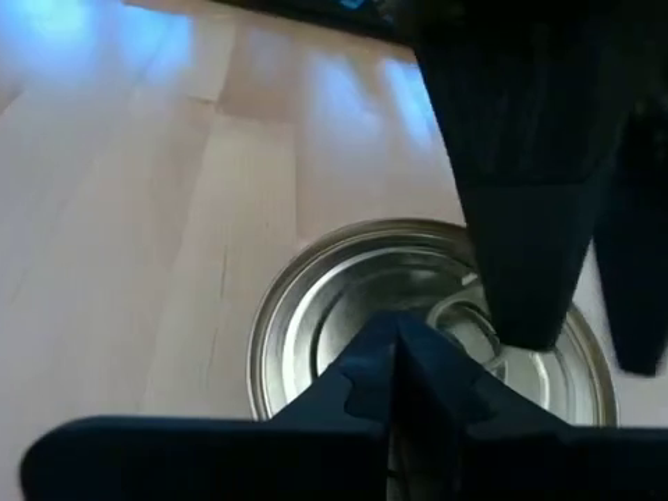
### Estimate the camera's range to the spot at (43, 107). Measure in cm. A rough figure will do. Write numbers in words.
fifteen centimetres

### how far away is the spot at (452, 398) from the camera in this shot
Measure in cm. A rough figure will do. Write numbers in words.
six centimetres

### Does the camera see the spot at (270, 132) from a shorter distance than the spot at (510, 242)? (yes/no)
no

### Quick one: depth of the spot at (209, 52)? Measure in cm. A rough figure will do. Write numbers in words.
twenty centimetres

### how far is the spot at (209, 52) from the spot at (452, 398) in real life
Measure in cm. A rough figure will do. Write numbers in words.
nineteen centimetres

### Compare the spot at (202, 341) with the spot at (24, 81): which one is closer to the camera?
the spot at (202, 341)

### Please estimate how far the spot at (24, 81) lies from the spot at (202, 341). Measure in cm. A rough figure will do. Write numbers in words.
twelve centimetres

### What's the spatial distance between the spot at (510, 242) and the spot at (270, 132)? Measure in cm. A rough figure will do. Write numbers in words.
eleven centimetres

